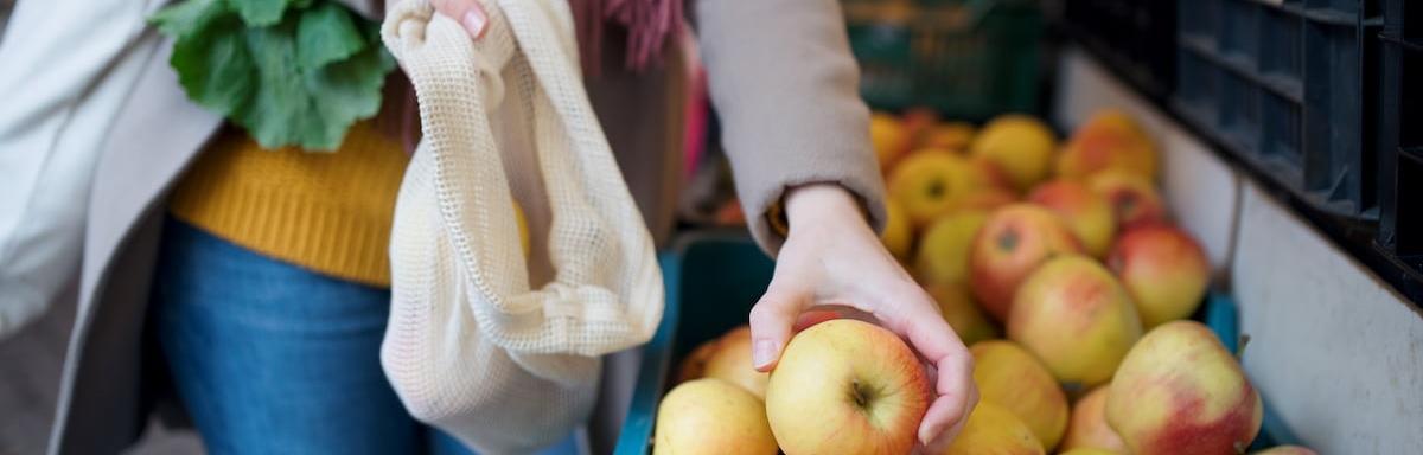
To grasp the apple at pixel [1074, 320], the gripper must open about 7.3 cm.
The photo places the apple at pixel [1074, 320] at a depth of 104.5 cm.
